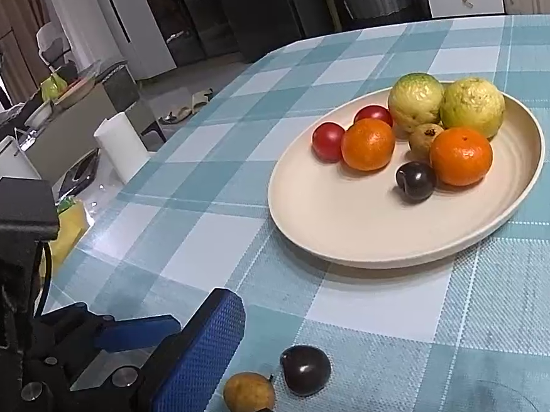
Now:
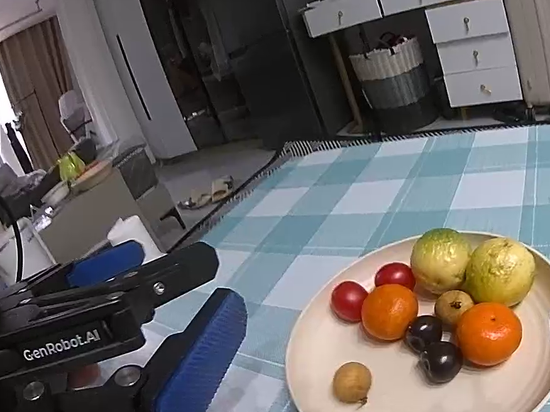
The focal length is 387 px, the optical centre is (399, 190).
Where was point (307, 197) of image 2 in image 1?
[289, 75]
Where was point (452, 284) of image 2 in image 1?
[427, 119]
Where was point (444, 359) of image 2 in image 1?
[419, 176]
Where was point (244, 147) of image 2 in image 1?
[224, 62]
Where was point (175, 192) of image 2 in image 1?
[156, 107]
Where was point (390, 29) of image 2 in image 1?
out of view
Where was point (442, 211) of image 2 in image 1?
hidden
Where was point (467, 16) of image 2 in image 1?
out of view
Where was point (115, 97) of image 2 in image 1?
[93, 23]
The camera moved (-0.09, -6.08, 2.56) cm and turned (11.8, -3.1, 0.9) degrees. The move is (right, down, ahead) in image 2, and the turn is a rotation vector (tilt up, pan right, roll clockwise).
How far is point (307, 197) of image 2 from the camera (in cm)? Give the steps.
In image 1: (289, 75)
Lens distortion: too large to triangulate
Estimated depth ~ 51.8 cm
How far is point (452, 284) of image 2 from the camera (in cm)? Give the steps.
In image 1: (427, 119)
Lens distortion: small
Corrected for the turn = (427, 119) rotated by (-11.8, 3.1, -0.9) degrees = (447, 199)
Shift in y = 199 - 284 = -85 px
Pixels from centre = 199 - 190 = 9 px
Depth = (focal length * move down - pixels from centre * move ahead) / shift = (387 * (-6.08) - 9 * 2.56) / (-85) = (-2352.96 - 23.04) / (-85) = -2376 / (-85) = 28.0 cm
